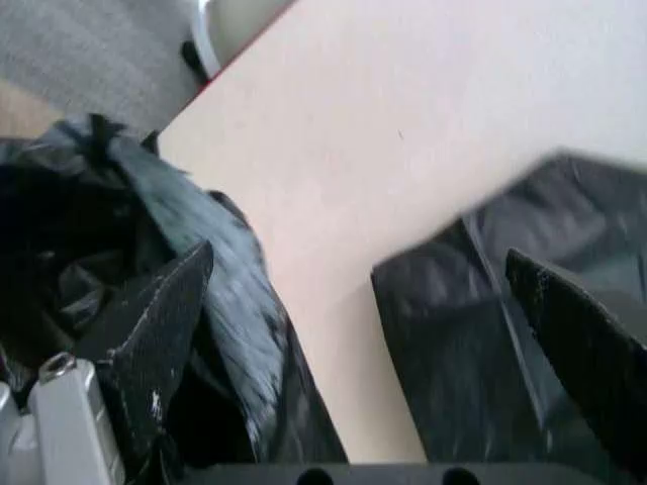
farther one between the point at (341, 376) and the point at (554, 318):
the point at (341, 376)
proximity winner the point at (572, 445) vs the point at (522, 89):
the point at (572, 445)
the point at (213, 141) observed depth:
61.8 cm
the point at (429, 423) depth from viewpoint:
34.7 cm
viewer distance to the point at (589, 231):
32.7 cm
